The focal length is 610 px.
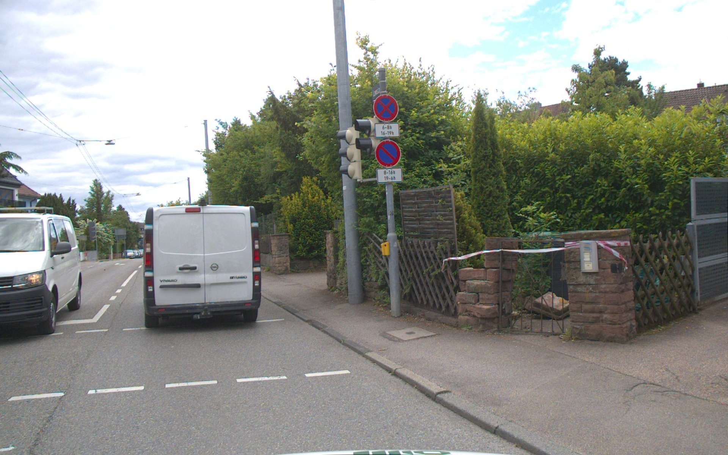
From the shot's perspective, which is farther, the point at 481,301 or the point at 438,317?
the point at 438,317

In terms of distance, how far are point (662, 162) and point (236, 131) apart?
26.8 meters

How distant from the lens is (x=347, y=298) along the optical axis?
474 inches

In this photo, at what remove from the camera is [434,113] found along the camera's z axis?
13.1 metres

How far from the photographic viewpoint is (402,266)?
1027 cm

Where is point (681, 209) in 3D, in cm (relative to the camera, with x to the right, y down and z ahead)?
(508, -22, 999)

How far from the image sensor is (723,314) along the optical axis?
806 centimetres

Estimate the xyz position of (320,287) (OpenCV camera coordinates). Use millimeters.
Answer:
(-1231, 1501, 15226)

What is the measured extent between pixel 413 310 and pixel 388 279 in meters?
1.15

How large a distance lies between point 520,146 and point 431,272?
3559mm

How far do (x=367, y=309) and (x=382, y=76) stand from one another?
4783 mm

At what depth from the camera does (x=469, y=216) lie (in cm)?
931

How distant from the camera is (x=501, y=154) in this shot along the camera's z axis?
11866 mm

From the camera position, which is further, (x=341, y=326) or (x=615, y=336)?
(x=341, y=326)

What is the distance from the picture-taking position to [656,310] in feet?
24.4

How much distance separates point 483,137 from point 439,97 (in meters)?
3.09

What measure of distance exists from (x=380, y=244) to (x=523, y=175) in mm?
2994

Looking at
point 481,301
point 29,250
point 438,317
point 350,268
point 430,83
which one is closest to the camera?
point 481,301

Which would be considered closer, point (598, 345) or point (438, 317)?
point (598, 345)

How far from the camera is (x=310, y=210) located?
68.0ft

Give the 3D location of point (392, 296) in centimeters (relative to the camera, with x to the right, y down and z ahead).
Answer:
(38, 119, 1048)

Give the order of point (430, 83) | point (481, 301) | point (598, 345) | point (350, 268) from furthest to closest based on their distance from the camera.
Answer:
1. point (430, 83)
2. point (350, 268)
3. point (481, 301)
4. point (598, 345)

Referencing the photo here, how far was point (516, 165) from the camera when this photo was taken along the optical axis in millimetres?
12430
